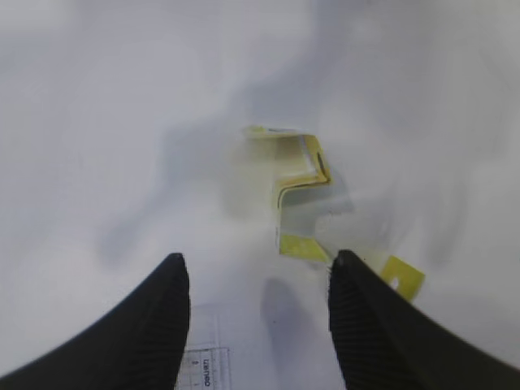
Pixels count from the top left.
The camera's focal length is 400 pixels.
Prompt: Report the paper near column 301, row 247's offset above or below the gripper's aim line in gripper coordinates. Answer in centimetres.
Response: The up/down move of the end effector in its own frame that lines it up with the paper near column 301, row 247 is 3.5 cm down.

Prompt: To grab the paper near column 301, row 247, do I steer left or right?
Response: The lateral correction needed for the paper near column 301, row 247 is to the right.

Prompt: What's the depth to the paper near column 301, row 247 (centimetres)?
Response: The paper near column 301, row 247 sits 19.0 cm from the camera.

